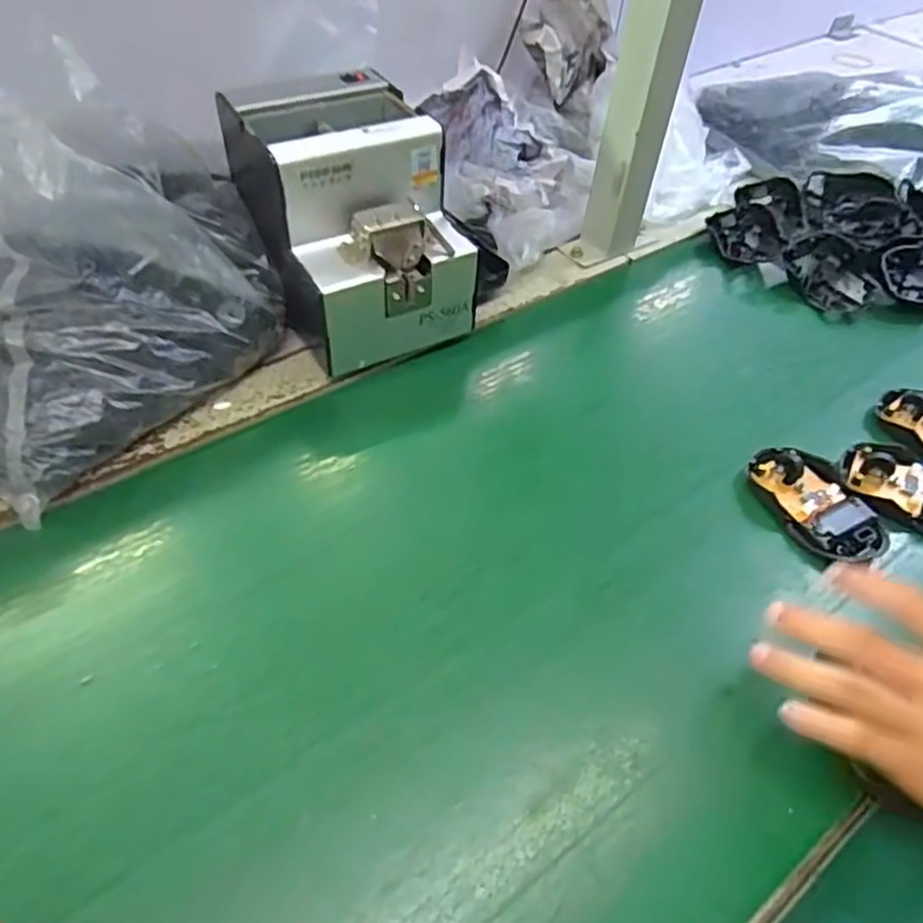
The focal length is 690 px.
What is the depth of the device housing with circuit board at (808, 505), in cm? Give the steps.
Edges: (764, 449), (867, 563)
Real size ≈ 10.1 cm
Size in the image = √((867 − 764)² + (563 − 449)²) = 154 px
Distance from the camera = focal length × real size ÷ size in the image = 690 × 10.1 ÷ 154 = 45.3 cm
